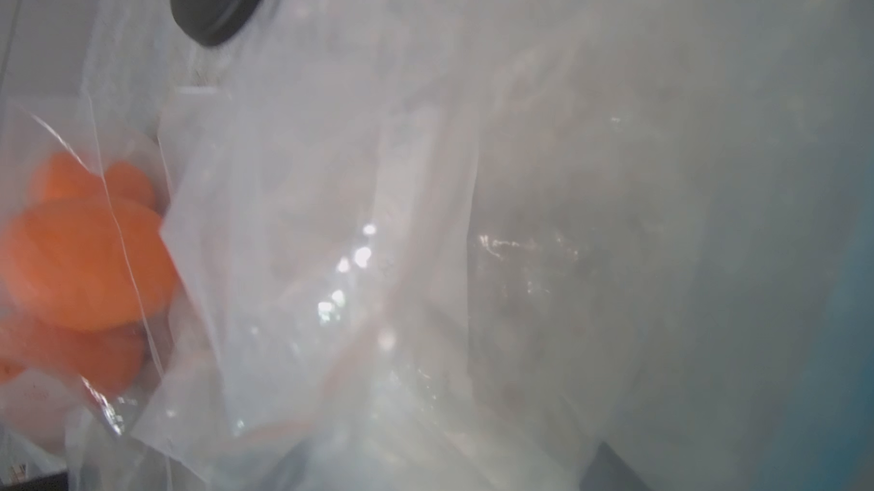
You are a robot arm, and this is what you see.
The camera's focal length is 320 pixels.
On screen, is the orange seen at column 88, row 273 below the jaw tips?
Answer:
No.
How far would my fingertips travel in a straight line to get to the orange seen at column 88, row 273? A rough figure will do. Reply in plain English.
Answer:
Around 23 cm to the orange seen at column 88, row 273.
